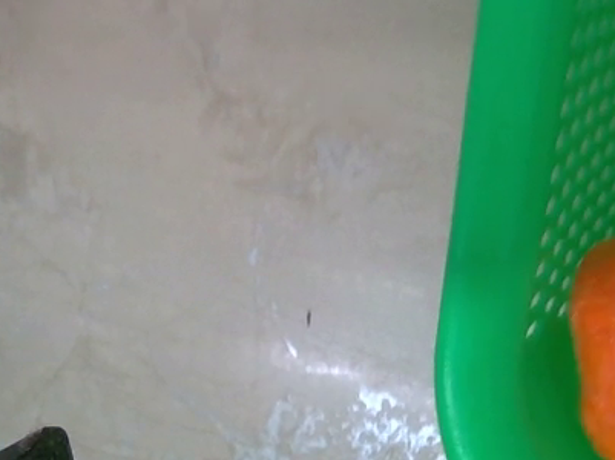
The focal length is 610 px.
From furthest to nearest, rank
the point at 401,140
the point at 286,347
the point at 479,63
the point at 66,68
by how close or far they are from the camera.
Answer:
the point at 66,68
the point at 286,347
the point at 401,140
the point at 479,63

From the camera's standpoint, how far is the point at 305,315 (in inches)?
10.24

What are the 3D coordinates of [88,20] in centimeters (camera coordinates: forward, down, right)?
(30.4, -10.0, -10.4)

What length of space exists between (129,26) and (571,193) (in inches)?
8.86

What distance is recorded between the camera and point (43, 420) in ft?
1.164

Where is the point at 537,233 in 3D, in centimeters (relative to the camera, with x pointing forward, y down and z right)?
(12.9, 0.1, 5.1)

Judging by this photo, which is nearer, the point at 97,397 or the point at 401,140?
the point at 401,140

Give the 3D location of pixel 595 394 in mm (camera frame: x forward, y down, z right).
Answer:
(128, 37, 64)

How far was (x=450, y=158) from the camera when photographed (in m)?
0.223

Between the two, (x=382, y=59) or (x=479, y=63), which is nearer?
(x=479, y=63)

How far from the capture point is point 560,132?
129mm

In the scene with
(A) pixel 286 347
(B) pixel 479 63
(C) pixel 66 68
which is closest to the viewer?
(B) pixel 479 63

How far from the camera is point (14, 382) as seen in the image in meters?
0.364

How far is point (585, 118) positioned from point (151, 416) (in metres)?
0.257

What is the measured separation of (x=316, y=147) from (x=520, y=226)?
13.5 centimetres

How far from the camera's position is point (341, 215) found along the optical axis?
24.7cm

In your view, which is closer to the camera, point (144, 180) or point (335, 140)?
point (335, 140)

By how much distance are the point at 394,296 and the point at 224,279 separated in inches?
3.28

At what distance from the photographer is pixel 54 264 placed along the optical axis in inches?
13.19

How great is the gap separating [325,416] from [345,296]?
0.181ft

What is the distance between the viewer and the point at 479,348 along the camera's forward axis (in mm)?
128

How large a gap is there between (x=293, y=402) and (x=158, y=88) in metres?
0.156

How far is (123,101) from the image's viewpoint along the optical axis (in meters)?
0.298
